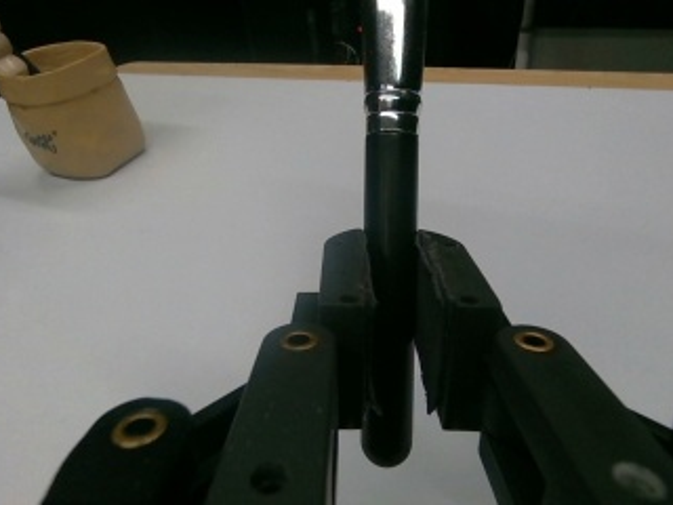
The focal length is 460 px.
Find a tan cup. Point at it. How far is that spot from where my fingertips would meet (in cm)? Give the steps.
Where the fingertips would meet: pixel (386, 279), depth ~ 11.2 cm
Tan cup: pixel (74, 116), depth ~ 29.9 cm
Ahead = object depth - fingertip depth = 29.9 - 11.2 = 18.7 cm
Right of the fingertips ~ -19.1 cm
Down from the fingertips ~ -9.6 cm
Total distance = sqrt(ahead**2 + right**2 + down**2) = sqrt(18.7**2 + (-19.1)**2 + (-9.6)**2) = 28.4 cm
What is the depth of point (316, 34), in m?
1.588
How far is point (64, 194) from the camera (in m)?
0.315
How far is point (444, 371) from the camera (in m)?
0.072
